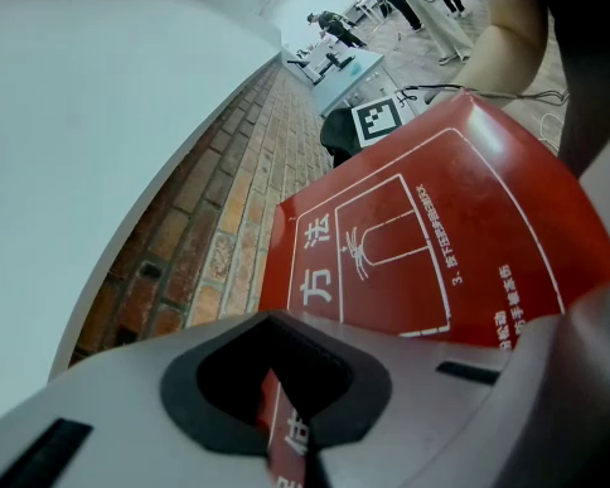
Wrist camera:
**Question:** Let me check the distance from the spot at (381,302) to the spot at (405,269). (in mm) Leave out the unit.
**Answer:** 18

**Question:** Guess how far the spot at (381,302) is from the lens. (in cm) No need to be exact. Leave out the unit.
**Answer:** 9

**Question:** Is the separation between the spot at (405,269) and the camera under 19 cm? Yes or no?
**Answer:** Yes.

